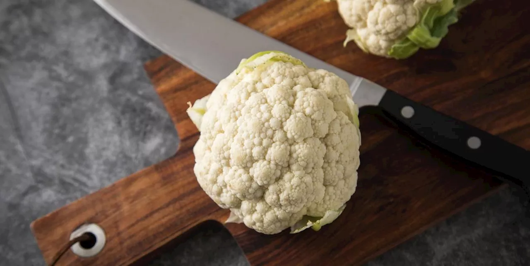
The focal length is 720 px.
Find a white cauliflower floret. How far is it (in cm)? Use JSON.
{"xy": [278, 144], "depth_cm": 46.9}
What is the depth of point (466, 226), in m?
0.553
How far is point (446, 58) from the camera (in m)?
0.551
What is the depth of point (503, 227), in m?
0.552
